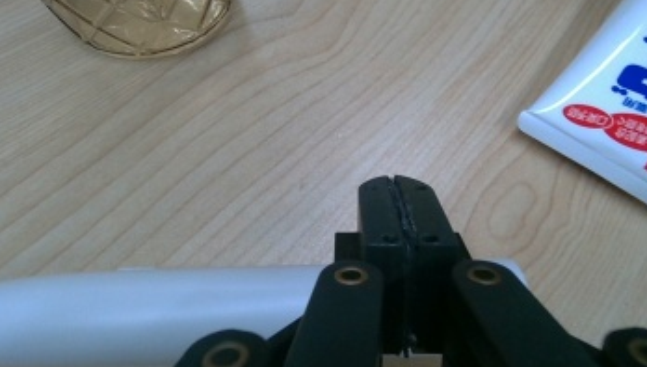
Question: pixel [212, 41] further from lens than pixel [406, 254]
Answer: yes

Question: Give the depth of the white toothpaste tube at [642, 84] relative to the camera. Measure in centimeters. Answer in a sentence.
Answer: The white toothpaste tube at [642, 84] has a depth from the camera of 13.2 centimetres.

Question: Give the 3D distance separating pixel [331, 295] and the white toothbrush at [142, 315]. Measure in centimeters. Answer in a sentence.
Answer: Taking depth into account, pixel [331, 295] and the white toothbrush at [142, 315] are 5.2 centimetres apart.

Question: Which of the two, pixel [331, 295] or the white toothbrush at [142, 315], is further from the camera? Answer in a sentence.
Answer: Of pixel [331, 295] and the white toothbrush at [142, 315], the one sitting further away is the white toothbrush at [142, 315].

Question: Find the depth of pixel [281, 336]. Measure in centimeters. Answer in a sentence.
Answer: From where the picture was taken, pixel [281, 336] is about 6.6 centimetres away.

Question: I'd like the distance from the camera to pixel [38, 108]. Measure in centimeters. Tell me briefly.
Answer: The camera sees pixel [38, 108] at a depth of 15.2 centimetres.

